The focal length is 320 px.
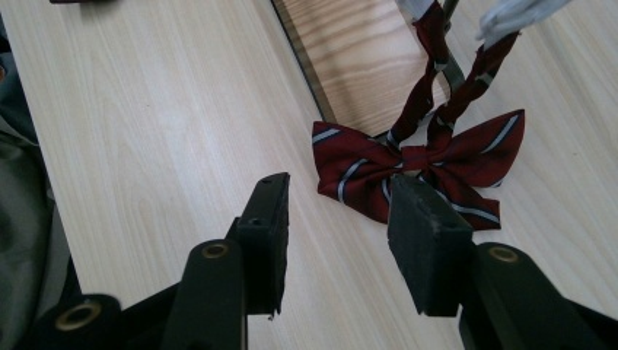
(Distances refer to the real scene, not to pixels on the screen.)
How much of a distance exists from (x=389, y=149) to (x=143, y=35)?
0.23 meters

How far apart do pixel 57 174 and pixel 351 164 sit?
24.6 cm

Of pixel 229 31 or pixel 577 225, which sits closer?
pixel 577 225

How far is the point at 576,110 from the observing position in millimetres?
231

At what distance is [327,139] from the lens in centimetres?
20.3

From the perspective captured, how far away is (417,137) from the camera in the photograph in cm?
24.0

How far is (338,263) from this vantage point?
0.775 ft

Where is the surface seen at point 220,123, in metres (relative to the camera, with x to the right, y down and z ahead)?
(-0.071, -0.042, 0.256)

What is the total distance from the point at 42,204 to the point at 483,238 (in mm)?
425

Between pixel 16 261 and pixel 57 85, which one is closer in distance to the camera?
pixel 57 85

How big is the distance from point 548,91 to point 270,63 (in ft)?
0.70

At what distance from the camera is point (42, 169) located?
0.34 metres

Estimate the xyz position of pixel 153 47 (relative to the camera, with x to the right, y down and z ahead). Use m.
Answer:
(-0.133, -0.109, 0.270)

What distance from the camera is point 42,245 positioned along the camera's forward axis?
0.33 meters

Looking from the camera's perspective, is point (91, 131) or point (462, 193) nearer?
point (462, 193)

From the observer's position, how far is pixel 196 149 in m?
0.26

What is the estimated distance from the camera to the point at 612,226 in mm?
221
